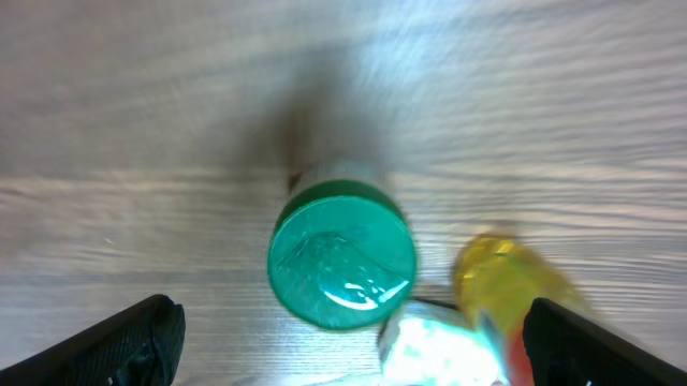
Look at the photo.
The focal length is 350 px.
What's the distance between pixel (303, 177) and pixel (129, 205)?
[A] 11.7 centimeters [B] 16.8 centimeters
A

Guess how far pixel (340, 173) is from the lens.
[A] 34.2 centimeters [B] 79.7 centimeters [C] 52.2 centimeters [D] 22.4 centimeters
D

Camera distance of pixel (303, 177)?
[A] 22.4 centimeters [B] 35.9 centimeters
A

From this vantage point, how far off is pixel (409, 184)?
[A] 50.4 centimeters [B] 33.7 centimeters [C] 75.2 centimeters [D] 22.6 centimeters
D

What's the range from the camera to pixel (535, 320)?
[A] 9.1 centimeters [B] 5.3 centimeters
A

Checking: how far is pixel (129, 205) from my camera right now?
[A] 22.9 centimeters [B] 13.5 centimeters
A

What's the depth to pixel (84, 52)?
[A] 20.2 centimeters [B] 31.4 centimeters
A

